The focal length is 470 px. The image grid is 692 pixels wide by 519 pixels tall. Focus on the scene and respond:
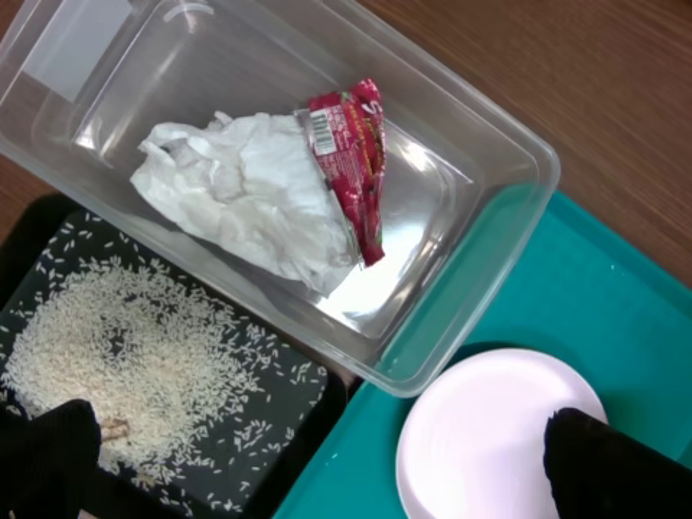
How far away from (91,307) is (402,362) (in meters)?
0.245

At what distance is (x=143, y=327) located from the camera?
0.365 metres

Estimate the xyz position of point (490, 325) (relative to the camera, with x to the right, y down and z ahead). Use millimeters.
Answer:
(124, 56, 406)

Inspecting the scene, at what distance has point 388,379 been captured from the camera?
298mm

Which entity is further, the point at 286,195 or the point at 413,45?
the point at 286,195

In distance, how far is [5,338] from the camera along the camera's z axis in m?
0.351

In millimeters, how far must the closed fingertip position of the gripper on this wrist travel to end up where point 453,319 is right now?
230

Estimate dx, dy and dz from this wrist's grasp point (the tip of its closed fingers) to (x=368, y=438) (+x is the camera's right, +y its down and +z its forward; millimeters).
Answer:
(24, 117, 300)

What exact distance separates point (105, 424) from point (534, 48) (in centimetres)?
47.3

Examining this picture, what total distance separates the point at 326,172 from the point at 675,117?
1.053 ft

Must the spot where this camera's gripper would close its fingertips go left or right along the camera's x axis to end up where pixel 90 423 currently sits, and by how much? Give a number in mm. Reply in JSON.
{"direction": "left", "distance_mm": 47}

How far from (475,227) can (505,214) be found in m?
0.042

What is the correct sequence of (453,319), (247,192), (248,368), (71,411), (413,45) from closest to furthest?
(71,411), (413,45), (453,319), (247,192), (248,368)

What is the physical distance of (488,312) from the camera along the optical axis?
0.405 metres

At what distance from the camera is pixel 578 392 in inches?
16.38

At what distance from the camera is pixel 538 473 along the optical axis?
1.367 feet

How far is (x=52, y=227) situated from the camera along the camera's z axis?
1.148 feet

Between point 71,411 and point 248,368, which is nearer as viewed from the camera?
point 71,411

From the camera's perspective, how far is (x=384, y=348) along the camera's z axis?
389mm

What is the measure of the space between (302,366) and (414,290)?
0.112 metres

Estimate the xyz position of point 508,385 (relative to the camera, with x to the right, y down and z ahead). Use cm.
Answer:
(13.9, 10.9, 40.8)

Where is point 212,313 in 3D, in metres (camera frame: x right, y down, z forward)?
(-0.107, 0.043, 0.372)

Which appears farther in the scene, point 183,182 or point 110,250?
point 110,250

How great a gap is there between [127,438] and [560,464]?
14.38 inches

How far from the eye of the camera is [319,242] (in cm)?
35.0

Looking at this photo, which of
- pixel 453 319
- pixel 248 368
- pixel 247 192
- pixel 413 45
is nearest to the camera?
pixel 413 45

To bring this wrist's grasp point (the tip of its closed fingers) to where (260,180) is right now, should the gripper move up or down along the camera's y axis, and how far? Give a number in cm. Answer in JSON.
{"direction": "up", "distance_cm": 9.2}
